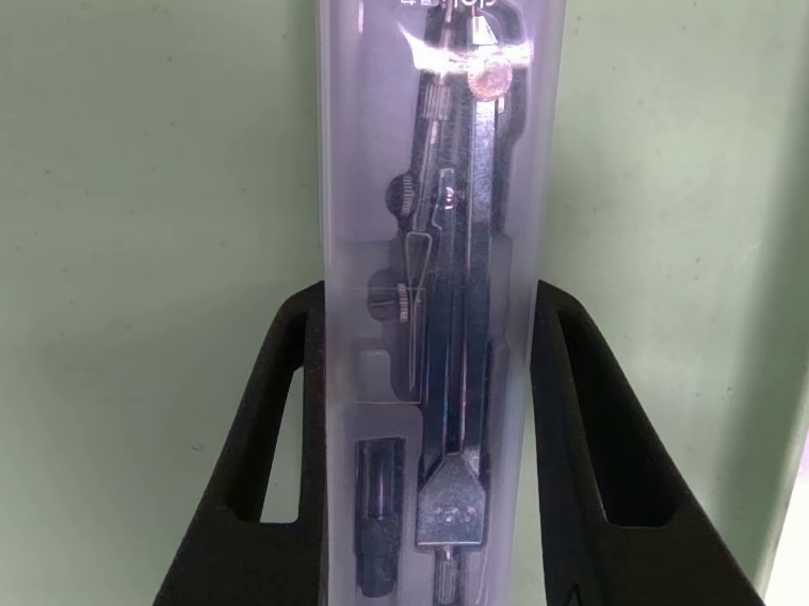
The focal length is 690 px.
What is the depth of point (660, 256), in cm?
12.4
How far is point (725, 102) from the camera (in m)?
0.115
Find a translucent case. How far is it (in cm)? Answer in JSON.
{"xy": [439, 17], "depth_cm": 12.9}
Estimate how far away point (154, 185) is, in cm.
12.4
